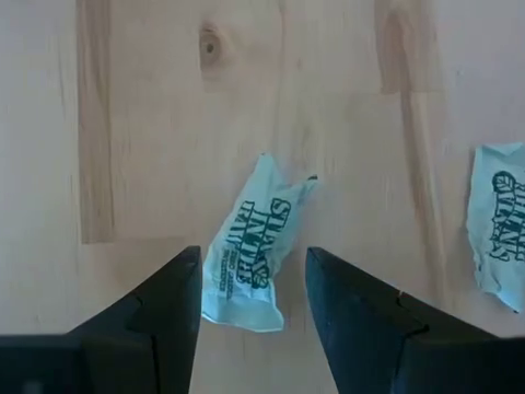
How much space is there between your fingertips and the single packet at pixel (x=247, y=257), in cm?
approx. 0.3 cm
